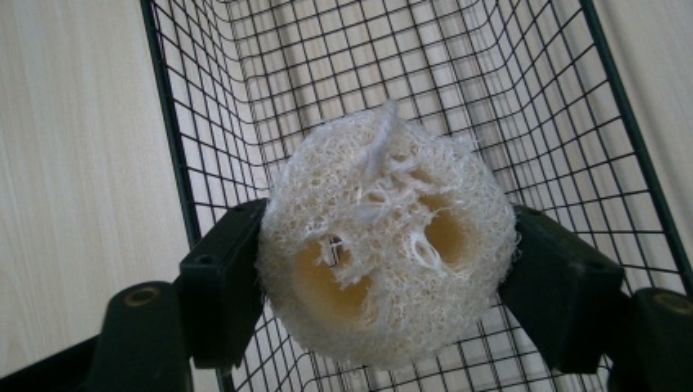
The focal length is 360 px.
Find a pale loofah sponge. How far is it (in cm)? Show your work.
Location: (388, 232)
Edge pixels: (322, 353), (441, 137)
Size in pixels = sqrt((441 - 322)^2 + (353 - 137)^2) = 247 px
True size ≈ 5.0 cm
Distance = focal length * true size / size in pixels = 360 * 5.0 / 247 = 7.3 cm
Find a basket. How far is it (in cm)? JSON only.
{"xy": [494, 69], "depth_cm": 19.0}
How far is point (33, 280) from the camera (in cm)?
21.5
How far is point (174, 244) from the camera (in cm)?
20.6
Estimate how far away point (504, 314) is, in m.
0.18
